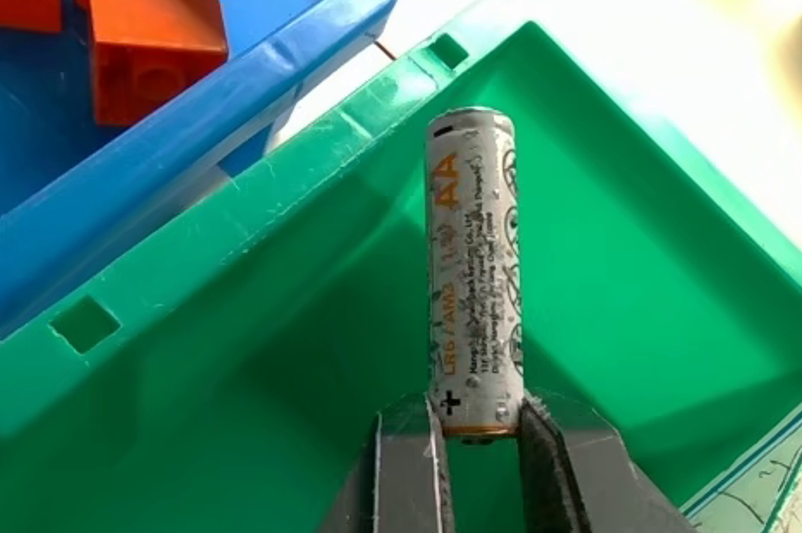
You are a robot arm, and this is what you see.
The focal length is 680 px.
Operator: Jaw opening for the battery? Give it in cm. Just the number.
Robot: 1.4
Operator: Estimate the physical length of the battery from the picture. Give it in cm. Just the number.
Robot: 5.2
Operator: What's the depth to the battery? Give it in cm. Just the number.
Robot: 10.0
